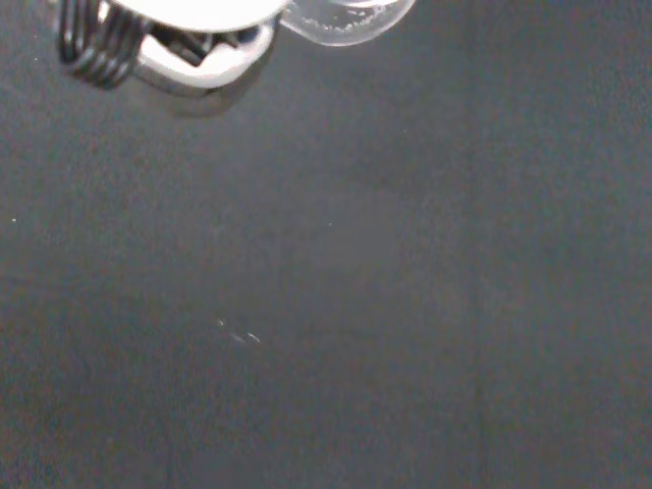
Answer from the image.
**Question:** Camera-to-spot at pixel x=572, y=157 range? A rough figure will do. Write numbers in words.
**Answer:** Thirty-three centimetres

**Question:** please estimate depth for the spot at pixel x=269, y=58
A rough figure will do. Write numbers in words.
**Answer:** Thirty-one centimetres

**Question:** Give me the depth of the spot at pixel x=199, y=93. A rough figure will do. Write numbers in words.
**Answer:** Twenty-nine centimetres

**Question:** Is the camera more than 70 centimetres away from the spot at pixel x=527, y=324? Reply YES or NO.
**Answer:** NO

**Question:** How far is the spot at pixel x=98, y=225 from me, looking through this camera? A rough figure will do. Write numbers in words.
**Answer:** Twenty-five centimetres

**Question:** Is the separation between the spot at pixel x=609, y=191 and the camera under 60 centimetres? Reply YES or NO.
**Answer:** YES

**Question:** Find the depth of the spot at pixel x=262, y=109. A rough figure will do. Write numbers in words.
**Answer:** Thirty centimetres

